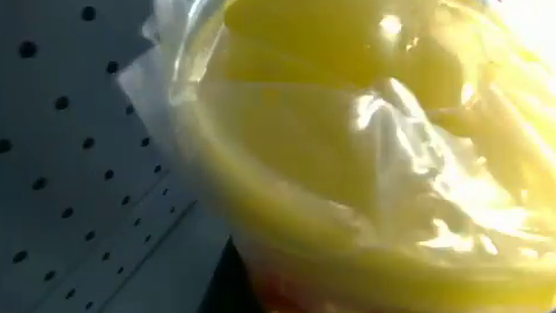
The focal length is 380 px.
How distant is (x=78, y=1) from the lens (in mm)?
139

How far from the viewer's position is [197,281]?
236 millimetres

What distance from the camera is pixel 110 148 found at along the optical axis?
18.2 centimetres

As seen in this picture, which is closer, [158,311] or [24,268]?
[24,268]

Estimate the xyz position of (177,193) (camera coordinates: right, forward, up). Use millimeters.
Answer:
(-63, 243, -24)

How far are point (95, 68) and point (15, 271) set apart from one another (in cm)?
9.3

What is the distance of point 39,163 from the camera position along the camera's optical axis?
15.3 cm

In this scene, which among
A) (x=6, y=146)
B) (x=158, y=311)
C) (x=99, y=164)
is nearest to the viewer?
(x=6, y=146)

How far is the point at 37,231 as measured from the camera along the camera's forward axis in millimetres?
166

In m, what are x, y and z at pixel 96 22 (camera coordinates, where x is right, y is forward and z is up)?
(-0.068, 0.149, 0.050)

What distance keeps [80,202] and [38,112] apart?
0.171 feet

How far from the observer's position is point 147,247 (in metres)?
0.237

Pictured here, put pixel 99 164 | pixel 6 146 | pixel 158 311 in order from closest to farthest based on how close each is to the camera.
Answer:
pixel 6 146
pixel 99 164
pixel 158 311

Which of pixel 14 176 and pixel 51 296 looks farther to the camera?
pixel 51 296

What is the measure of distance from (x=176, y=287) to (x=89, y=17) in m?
0.158

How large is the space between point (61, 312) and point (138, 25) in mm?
150

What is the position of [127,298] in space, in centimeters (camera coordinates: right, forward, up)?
(-9.1, 23.0, -8.6)

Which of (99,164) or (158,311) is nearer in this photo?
(99,164)

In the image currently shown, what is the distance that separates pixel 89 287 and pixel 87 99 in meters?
0.108

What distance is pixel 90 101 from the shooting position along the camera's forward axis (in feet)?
0.530

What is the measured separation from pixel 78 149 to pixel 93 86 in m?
0.028

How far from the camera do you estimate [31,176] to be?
6.01 inches

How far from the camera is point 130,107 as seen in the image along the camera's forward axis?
7.17 inches
